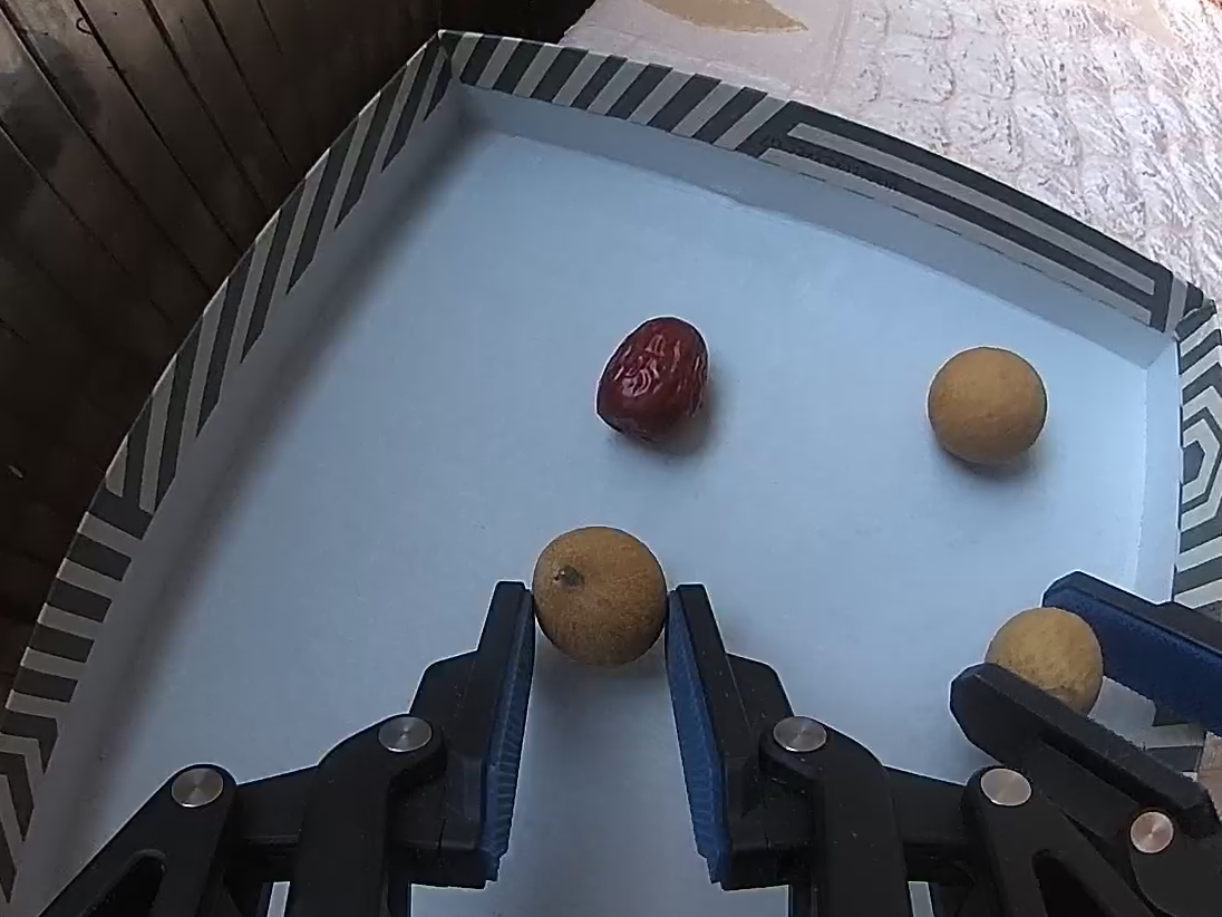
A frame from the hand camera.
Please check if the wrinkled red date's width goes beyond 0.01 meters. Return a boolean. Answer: True
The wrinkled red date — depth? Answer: Roughly 0.139 meters.
